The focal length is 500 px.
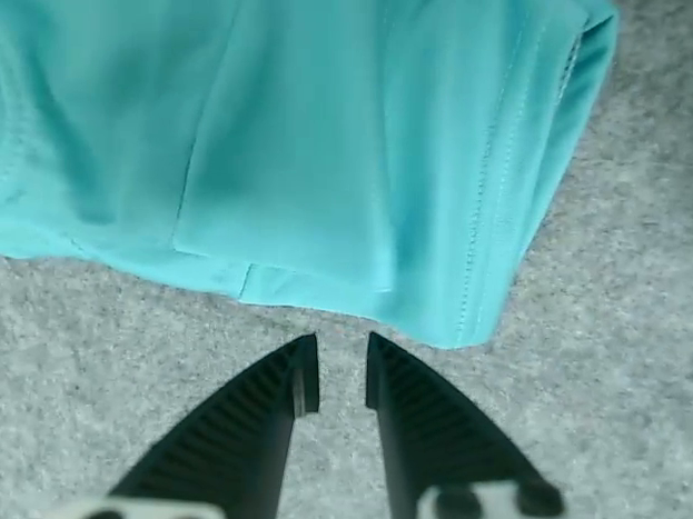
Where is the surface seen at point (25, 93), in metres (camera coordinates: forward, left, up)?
(0.139, 0.089, 0.046)

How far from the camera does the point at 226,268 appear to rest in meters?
0.157

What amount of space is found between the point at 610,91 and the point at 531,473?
12.2cm

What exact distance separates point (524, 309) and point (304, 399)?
10.1 centimetres

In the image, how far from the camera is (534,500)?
0.250 ft

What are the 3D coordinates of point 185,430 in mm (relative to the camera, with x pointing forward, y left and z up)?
(95, 30, -32)

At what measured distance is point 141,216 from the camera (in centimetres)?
14.8

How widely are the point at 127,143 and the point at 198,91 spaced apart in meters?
0.026

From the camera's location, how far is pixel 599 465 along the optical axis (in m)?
0.226

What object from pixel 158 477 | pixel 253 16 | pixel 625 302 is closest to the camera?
pixel 158 477

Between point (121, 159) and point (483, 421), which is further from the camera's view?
point (121, 159)

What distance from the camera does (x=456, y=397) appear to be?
0.107 meters

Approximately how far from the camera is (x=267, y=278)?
0.522 feet

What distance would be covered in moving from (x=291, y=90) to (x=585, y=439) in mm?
188

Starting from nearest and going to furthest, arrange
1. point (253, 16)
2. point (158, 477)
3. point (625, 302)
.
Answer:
point (158, 477), point (253, 16), point (625, 302)

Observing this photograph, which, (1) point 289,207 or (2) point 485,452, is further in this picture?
(1) point 289,207

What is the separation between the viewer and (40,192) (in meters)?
0.147

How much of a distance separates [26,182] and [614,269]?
195 mm

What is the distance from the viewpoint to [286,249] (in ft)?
0.488

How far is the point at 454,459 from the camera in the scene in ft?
0.288

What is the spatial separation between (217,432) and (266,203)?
6.9 cm

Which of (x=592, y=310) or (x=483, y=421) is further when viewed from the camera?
(x=592, y=310)

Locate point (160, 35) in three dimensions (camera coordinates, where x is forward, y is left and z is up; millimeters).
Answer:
(136, 50, 60)
